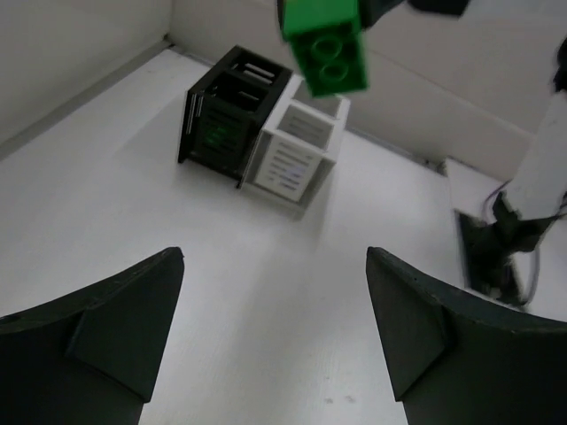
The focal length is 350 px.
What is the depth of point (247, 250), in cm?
48.6
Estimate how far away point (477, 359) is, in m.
0.064
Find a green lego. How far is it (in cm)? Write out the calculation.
Pixel: (322, 30)
Edges: (292, 49), (361, 42)
Size in the image = sqrt((361 - 292)^2 + (49 - 42)^2) = 69 px
Real size: about 3.2 cm
Depth = focal length * real size / size in the image = 350 * 3.2 / 69 = 16.2 cm
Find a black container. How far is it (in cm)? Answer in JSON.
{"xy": [227, 111], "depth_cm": 46.9}
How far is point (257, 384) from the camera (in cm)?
37.6
